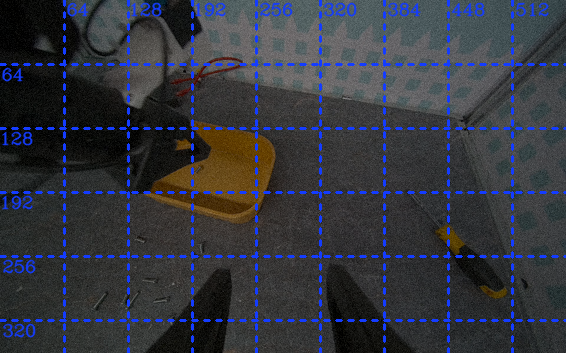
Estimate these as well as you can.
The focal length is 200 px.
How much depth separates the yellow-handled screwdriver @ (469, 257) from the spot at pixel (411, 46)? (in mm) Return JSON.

{"answer_mm": 150}

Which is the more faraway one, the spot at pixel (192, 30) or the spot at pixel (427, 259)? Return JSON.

{"answer": "spot at pixel (427, 259)"}

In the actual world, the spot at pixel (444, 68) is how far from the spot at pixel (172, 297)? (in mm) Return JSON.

{"answer_mm": 736}

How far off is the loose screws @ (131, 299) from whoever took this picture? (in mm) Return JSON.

{"answer_mm": 301}

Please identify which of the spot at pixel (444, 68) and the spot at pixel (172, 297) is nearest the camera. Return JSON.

{"answer": "spot at pixel (172, 297)"}

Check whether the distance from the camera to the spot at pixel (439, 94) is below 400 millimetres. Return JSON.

{"answer": false}

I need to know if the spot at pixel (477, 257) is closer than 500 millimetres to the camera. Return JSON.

{"answer": true}

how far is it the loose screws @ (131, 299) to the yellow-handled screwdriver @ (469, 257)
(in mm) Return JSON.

{"answer_mm": 534}

